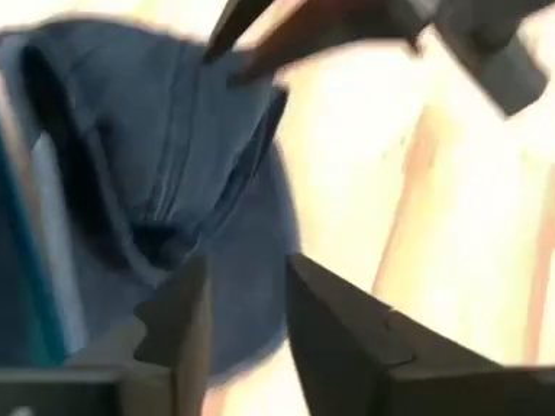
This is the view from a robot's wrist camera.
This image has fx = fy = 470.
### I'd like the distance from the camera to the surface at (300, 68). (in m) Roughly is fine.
0.34 m

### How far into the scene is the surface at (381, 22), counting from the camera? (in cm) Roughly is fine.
18 cm

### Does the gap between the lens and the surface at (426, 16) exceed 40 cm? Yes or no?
No

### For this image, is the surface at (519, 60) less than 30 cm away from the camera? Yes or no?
Yes

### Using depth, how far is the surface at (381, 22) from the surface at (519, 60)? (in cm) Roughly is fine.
5 cm

